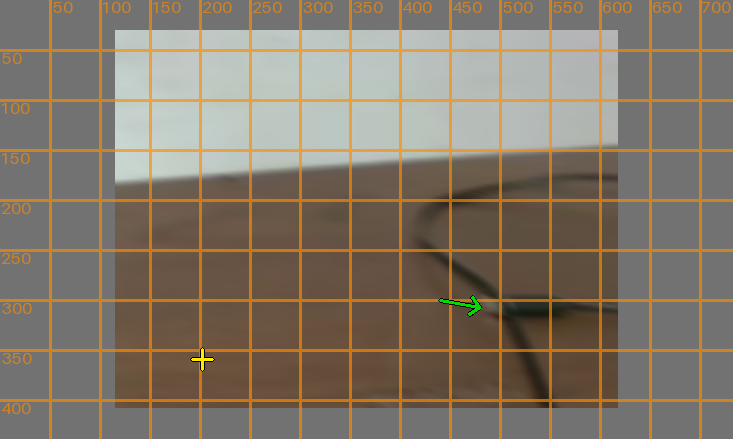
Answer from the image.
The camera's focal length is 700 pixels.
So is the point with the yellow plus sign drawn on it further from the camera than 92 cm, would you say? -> No.
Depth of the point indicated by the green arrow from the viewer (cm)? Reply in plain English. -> The camera is 41.9 cm from the point indicated by the green arrow.
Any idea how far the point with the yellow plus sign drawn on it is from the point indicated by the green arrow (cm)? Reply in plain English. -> Best guess: 16.3 cm.
